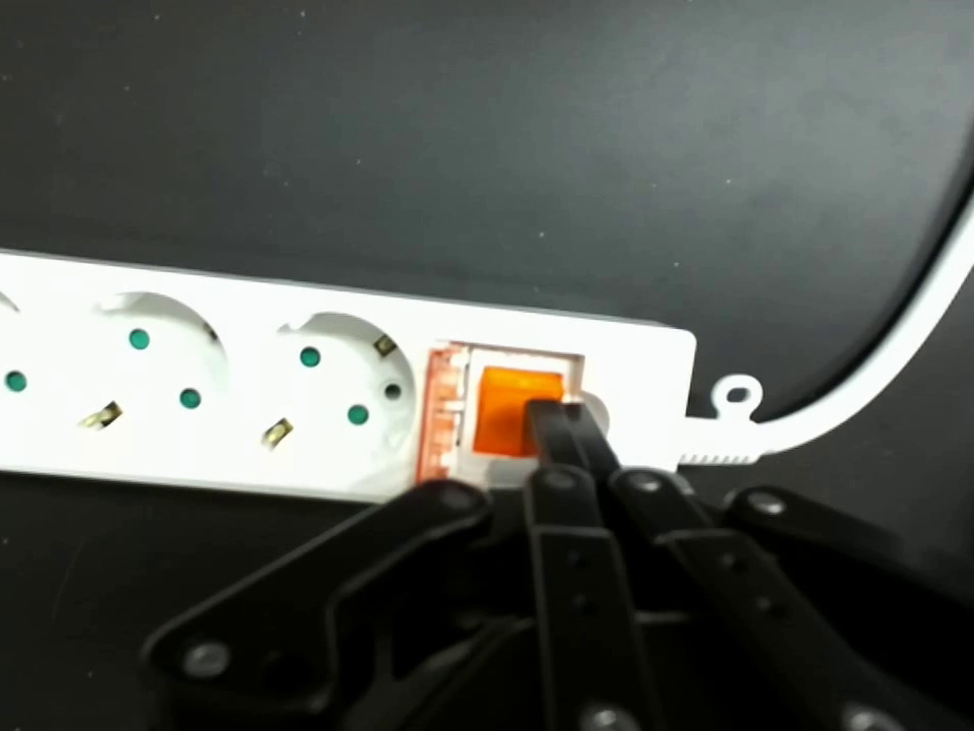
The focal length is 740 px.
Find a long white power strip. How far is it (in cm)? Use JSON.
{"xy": [19, 361], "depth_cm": 18.0}
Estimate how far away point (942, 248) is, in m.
0.22
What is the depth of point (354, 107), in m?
0.20
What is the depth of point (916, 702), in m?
0.07
